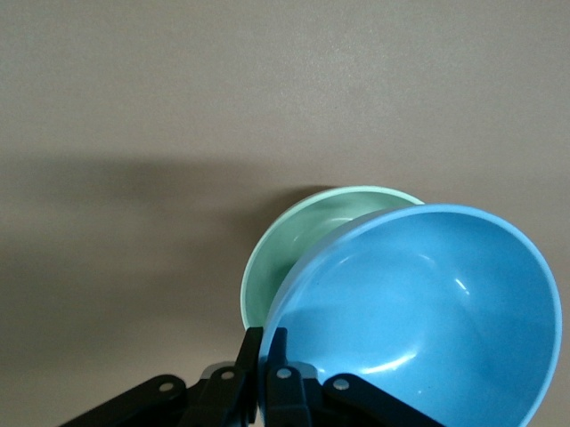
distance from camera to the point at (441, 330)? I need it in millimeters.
161
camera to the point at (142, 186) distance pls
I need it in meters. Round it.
0.23
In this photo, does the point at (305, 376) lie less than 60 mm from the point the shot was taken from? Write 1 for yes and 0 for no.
0
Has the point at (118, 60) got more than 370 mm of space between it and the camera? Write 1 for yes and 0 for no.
0
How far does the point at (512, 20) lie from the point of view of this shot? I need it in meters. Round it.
0.22
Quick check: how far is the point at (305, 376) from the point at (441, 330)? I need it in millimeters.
77
